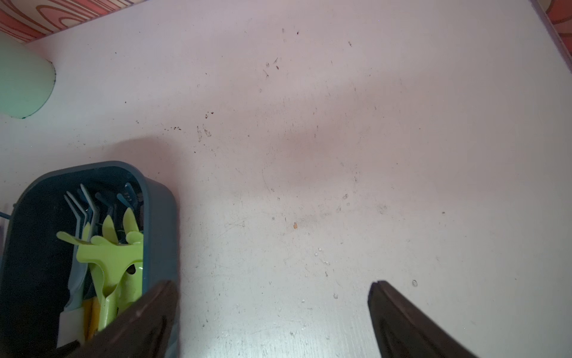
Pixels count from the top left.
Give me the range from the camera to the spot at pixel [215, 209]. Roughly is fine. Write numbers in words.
twenty-four centimetres
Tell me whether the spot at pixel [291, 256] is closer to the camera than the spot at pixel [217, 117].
yep
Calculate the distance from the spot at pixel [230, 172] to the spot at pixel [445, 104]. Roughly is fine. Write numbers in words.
twenty-six centimetres
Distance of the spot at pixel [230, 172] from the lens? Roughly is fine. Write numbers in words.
twenty-five centimetres
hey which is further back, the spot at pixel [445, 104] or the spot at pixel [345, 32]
the spot at pixel [345, 32]
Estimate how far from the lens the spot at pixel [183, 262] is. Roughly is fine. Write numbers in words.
twenty-four centimetres
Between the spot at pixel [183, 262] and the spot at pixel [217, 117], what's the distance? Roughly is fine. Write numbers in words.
seventeen centimetres
